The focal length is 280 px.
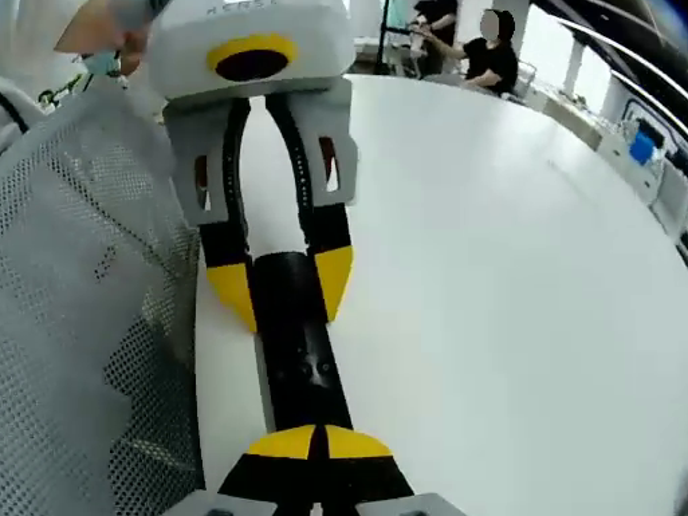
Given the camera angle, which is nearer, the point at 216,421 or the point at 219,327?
the point at 216,421

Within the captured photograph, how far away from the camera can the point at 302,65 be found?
0.090 meters

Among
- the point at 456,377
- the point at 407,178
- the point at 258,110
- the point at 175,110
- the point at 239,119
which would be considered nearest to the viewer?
the point at 175,110

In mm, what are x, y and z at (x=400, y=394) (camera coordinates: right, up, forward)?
(33, -75, 143)

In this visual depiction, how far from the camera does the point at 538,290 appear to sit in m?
0.202

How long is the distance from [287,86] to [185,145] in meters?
0.055

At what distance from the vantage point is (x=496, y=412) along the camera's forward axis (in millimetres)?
136

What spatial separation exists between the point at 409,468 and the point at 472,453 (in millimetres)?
39

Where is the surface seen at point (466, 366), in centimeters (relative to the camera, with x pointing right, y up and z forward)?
(7.8, -6.5, 15.6)

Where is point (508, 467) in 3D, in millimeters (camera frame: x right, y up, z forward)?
(103, -117, 111)

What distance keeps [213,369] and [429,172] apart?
0.285 metres

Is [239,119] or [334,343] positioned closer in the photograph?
[239,119]

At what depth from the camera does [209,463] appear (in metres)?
0.105

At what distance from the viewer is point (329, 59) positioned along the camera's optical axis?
0.089 m

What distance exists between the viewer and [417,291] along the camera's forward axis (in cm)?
19.1

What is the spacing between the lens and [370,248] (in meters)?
0.213

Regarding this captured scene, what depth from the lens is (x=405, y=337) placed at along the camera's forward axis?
0.167m

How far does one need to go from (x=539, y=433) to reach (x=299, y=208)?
0.204 metres

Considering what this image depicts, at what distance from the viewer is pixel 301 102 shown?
0.118 meters

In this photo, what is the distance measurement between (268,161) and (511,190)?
290mm

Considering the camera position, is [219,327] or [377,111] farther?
[377,111]

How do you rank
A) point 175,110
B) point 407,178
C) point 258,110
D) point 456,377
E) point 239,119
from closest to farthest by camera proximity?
point 175,110 → point 239,119 → point 456,377 → point 407,178 → point 258,110

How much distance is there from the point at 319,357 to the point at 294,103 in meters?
0.127
